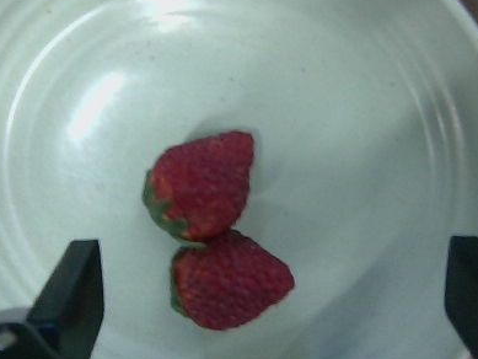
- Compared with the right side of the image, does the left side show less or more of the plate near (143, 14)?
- more
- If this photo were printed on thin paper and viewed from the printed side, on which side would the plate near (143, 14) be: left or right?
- left
